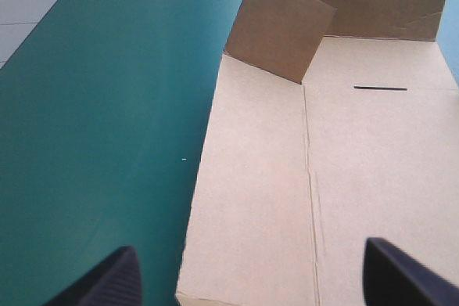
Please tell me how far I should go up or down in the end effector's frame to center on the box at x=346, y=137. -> Move 1.3 inches down.
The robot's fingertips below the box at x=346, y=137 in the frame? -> Yes.
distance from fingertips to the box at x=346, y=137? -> 11.2 inches away.
